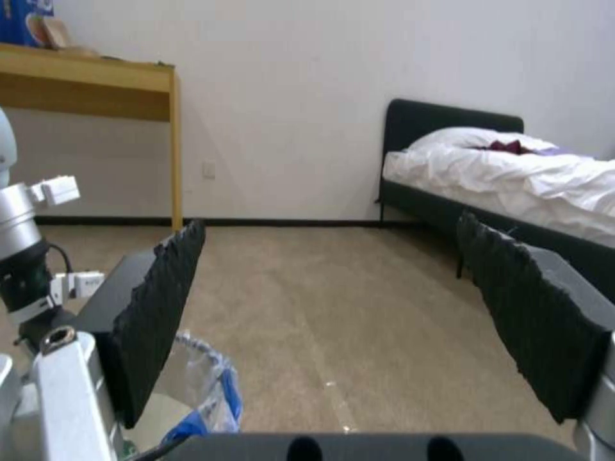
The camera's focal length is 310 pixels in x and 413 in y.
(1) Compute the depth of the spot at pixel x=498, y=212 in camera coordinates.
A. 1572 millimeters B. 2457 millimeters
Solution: A.
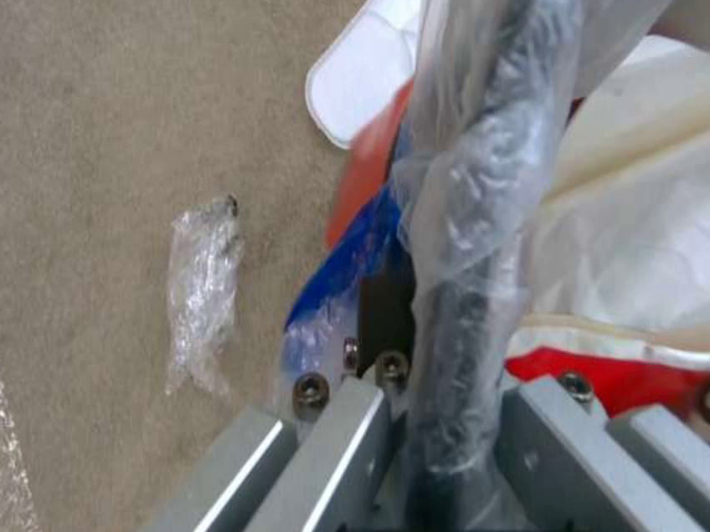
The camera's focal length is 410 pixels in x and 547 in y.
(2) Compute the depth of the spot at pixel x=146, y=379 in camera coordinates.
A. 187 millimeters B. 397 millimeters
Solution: B.
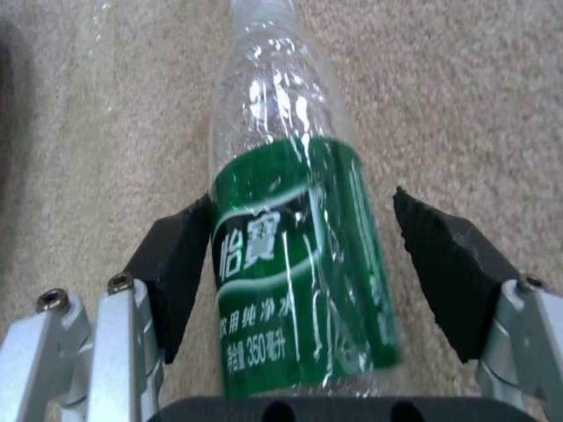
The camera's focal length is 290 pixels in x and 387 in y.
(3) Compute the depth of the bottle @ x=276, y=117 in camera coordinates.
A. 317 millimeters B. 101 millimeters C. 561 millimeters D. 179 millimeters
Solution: B.
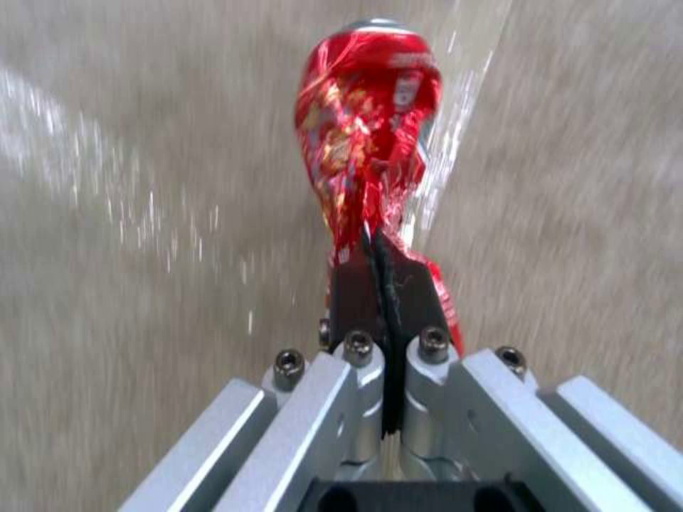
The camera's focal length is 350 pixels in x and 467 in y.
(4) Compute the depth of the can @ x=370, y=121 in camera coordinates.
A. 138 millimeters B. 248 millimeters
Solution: A.
